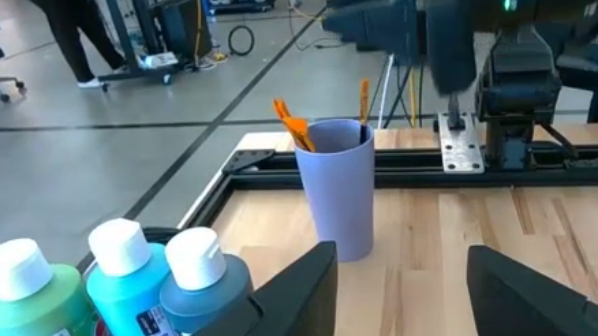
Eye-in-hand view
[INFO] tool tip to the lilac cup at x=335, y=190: 30 cm
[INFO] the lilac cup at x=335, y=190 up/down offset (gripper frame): 9 cm down
